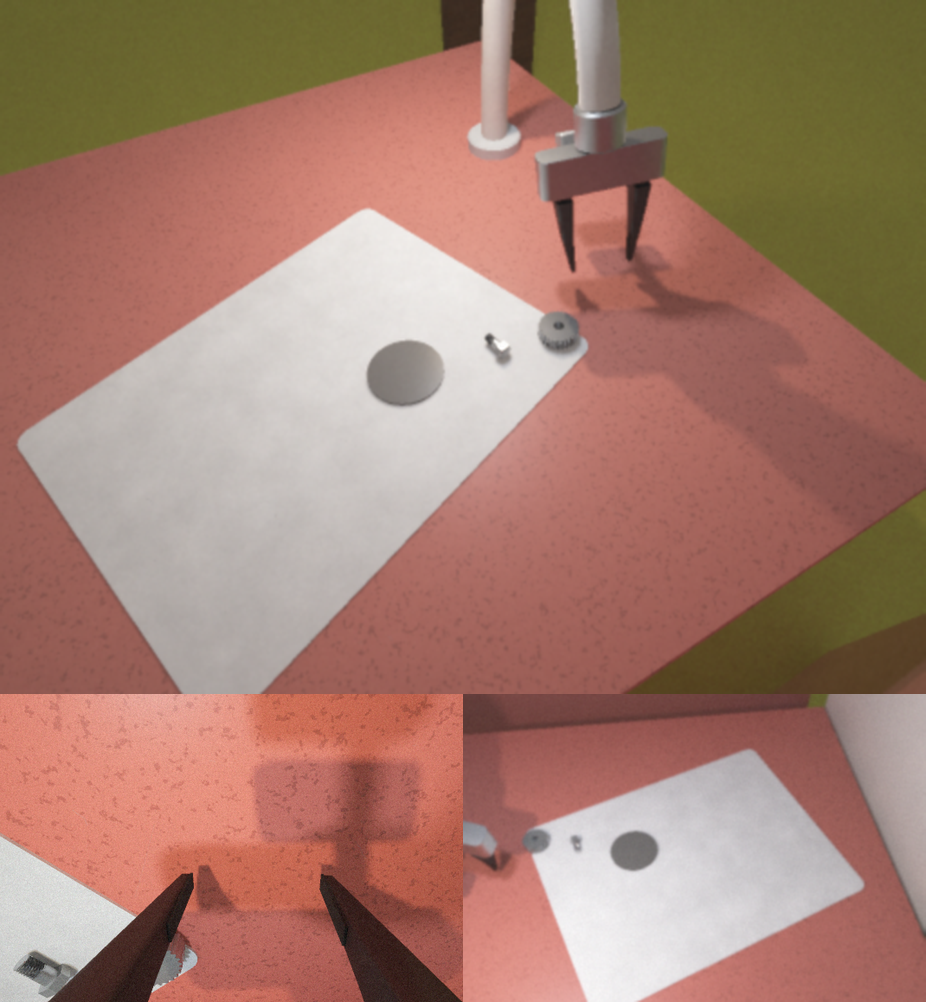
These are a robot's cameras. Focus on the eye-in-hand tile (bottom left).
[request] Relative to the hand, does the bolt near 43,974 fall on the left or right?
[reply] left
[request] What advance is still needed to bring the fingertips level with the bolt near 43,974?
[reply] 0.6 in
